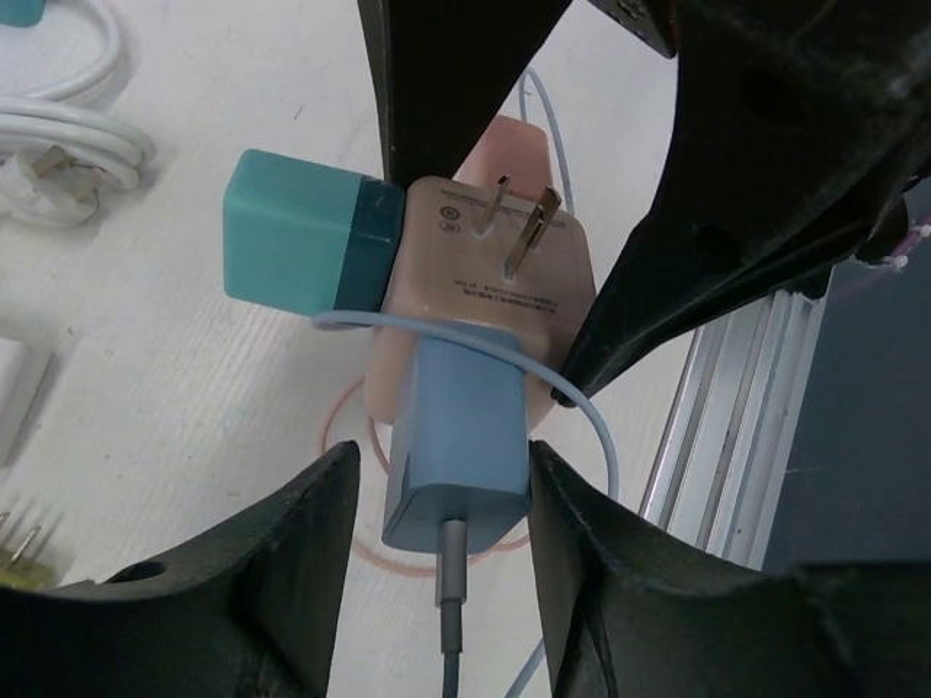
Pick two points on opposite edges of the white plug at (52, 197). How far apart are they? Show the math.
Real size ≈ 3.4 cm
Opposite edges: (52, 147), (52, 226)
Size in pixels = 226 - 147 = 79 px
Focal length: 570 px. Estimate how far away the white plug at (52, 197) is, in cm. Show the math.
Depth = focal length × real size / size in pixels = 570 × 3.4 / 79 = 24.5 cm
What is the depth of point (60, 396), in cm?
25.3
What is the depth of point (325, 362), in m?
0.29
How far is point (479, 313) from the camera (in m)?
0.14
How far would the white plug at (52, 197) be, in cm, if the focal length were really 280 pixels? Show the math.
Depth = focal length × real size / size in pixels = 280 × 3.4 / 79 = 12.1 cm
